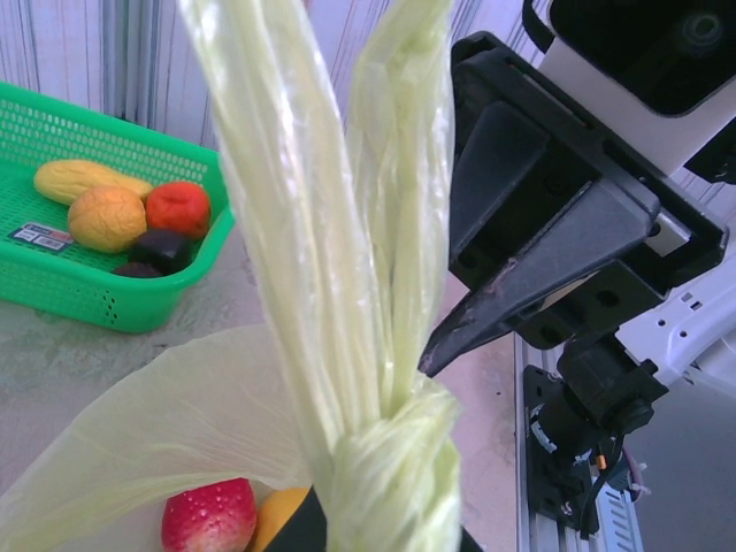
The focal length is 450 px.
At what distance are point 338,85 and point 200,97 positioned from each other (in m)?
0.243

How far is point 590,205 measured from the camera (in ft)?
0.372

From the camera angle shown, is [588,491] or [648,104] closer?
[648,104]

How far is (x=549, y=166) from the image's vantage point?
125 mm

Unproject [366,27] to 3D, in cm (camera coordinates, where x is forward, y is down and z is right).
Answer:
(63.3, -35.0, 0.4)

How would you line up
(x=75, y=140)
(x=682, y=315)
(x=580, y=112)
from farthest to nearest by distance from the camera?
(x=75, y=140) > (x=682, y=315) > (x=580, y=112)

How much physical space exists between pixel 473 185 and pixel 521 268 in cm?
2.5

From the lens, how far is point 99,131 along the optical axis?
53.1 centimetres

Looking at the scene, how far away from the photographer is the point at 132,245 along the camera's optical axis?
45.4cm

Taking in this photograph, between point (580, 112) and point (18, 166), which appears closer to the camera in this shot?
point (580, 112)

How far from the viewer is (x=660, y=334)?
1.295 ft

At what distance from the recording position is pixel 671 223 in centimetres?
13.0

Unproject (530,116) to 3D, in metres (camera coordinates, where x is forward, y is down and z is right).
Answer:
(0.123, -0.043, 0.046)

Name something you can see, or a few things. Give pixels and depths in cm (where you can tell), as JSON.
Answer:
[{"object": "rigid green basket", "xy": [69, 293], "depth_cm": 37.7}, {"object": "small bunched knot", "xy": [385, 477]}, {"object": "red strawberry-shaped fruit", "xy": [213, 518], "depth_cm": 27.7}]

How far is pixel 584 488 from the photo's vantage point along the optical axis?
1.495ft

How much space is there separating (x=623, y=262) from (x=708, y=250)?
2.2cm

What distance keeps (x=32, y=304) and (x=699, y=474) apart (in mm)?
759

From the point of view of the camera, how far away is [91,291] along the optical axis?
0.372 metres
